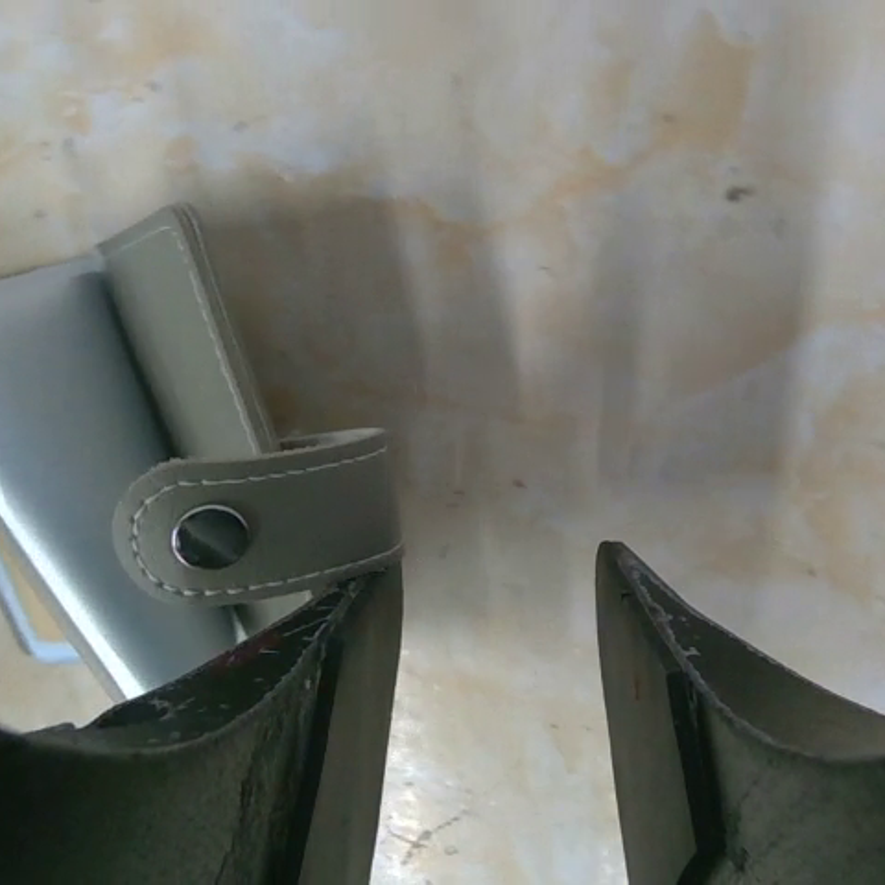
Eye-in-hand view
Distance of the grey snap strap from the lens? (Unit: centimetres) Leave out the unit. 11.2
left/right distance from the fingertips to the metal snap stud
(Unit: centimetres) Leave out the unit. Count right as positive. -3.7
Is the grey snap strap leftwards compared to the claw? yes
